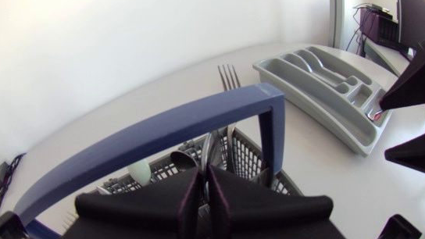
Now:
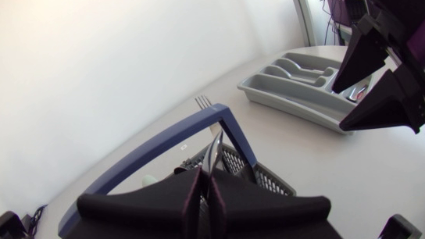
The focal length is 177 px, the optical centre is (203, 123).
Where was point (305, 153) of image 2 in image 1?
[313, 161]
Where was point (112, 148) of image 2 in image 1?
[102, 103]
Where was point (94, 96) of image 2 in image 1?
[93, 43]
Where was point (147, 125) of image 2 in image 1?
[144, 84]
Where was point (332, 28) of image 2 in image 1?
[357, 38]
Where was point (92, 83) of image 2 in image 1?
[94, 29]
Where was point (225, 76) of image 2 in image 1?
[239, 51]
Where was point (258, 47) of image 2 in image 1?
[280, 31]
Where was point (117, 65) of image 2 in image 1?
[126, 14]
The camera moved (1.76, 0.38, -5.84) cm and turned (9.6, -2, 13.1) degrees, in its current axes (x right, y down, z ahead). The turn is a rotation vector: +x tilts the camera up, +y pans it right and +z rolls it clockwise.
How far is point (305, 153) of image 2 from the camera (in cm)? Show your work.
In image 1: (313, 161)
Lens distortion: too large to triangulate
Depth by eye ≈ 30.6 cm
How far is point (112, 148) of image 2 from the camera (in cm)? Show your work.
In image 1: (102, 103)
Lens distortion: too large to triangulate
Depth by eye ≈ 66.0 cm
